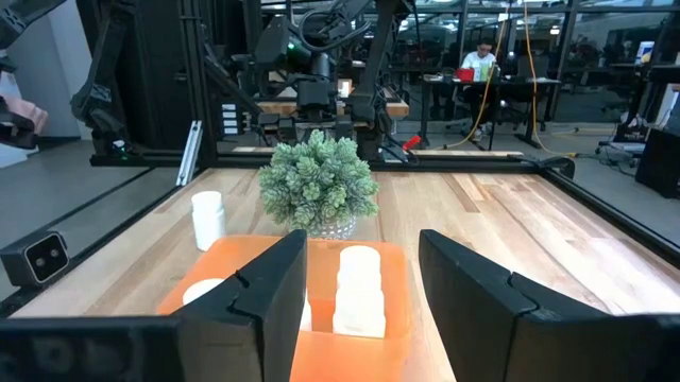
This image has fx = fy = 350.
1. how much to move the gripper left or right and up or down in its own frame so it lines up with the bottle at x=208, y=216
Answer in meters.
left by 0.173 m, down by 0.128 m
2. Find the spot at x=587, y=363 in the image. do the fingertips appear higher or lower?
higher
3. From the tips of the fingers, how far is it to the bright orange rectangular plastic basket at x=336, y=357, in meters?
0.157 m
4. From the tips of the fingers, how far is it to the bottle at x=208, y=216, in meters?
0.369 m
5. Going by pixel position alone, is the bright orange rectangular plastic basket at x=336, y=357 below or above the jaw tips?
below
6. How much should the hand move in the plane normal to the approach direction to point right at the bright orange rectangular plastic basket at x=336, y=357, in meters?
left by 0.012 m, down by 0.132 m
